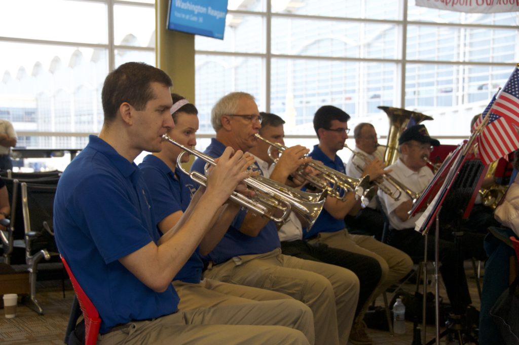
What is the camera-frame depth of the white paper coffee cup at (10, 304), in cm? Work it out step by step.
Edges: (10, 293), (12, 318)
Actual size parallel to the image plane ≈ 19.6 cm
Apparent size = √((12 − 10)² + (318 − 293)²) = 25 px
Focal length ≈ 570 px
Depth = focal length × actual size ÷ apparent size = 570 × 19.6 ÷ 25 = 446.9 cm
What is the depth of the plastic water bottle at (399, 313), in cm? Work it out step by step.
Edges: (398, 297), (399, 334)
Actual size parallel to the image plane ≈ 27.8 cm
Apparent size = √((399 − 398)² + (334 − 297)²) = 37 px
Depth = focal length × actual size ÷ apparent size = 570 × 27.8 ÷ 37 = 428.3 cm
